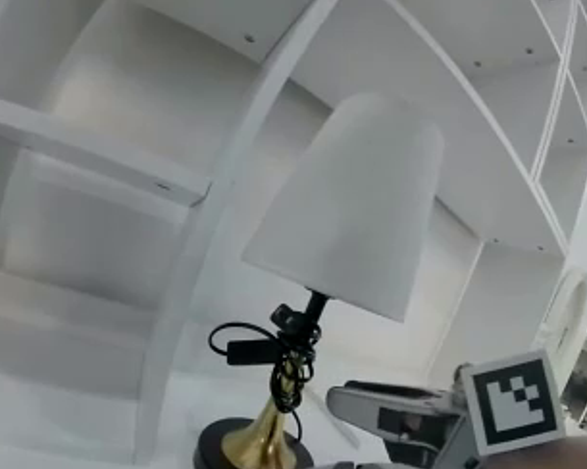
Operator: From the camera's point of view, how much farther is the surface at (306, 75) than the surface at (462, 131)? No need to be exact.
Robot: 73 mm
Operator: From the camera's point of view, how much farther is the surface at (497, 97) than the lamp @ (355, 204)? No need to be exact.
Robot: 331 mm
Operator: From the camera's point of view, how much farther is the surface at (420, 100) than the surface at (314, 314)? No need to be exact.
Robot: 128 mm
